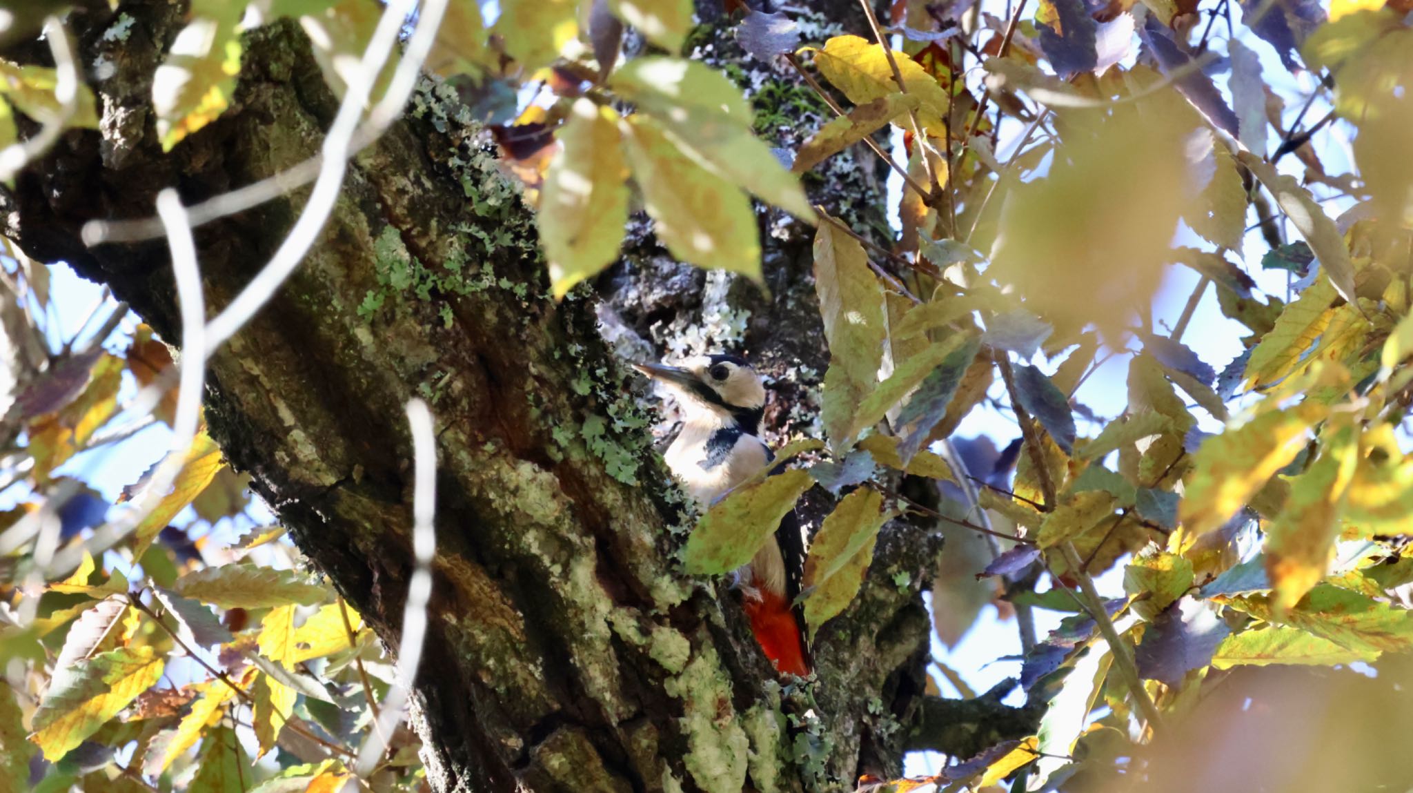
> Which is farther from the spot the photo was taken from, the yellow leaf at (1097, 218) or the thin twig at (414, 591)?
the thin twig
> Planning a pinch grasp: is the yellow leaf at (1097, 218) narrower than the 2.3 cm finger gap?
nope
> Set the gripper width for the thin twig at (414, 591): how wide is it in centimeters? Round it.
about 1 cm
> The green leaf at (848, 324) and the yellow leaf at (1097, 218): distance in centimeters? Round it.
about 17 cm
> Say the depth of the green leaf at (848, 324). Answer in centimeters. Round it.
about 75 cm
